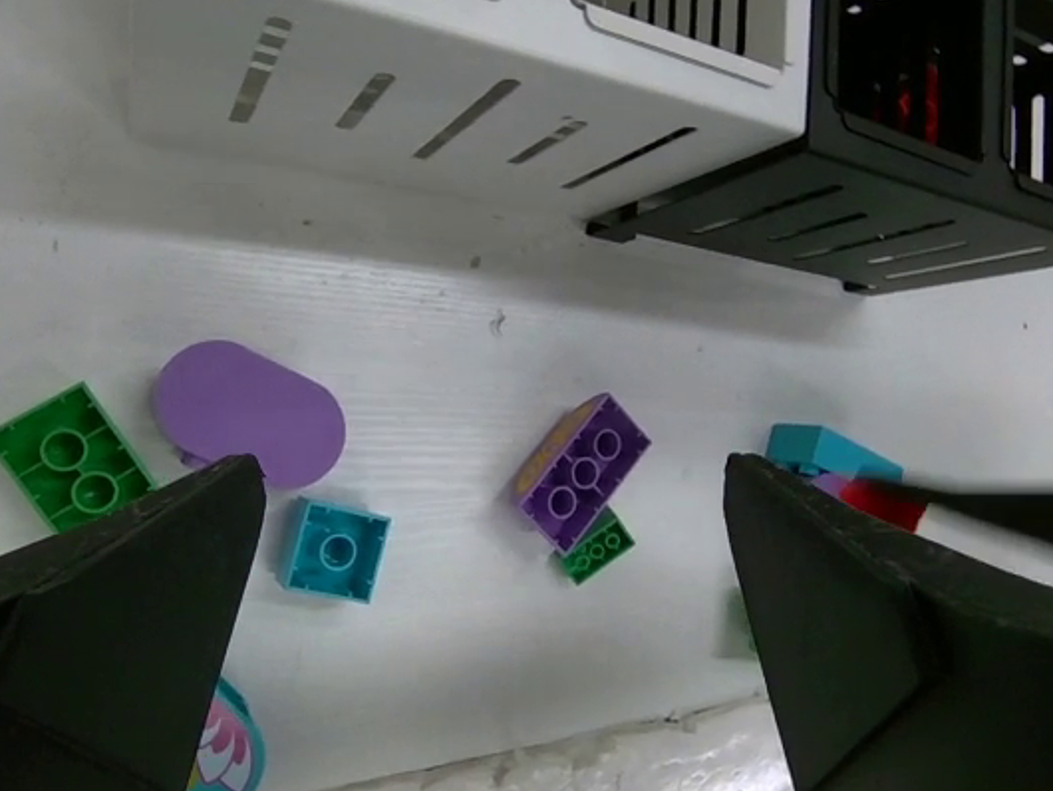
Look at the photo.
**For a robot that picked up the white slatted container at (469, 48), which way would it carry it to reach the green lego at (64, 454), left or right in the frame?**
left

**In image coordinates, must the purple lego at (595, 446) move up or down to reach the white slatted container at (469, 48)?**
up

**I'm curious, is the purple lego at (595, 446) narrower than 8.3 cm? True or false?**
true

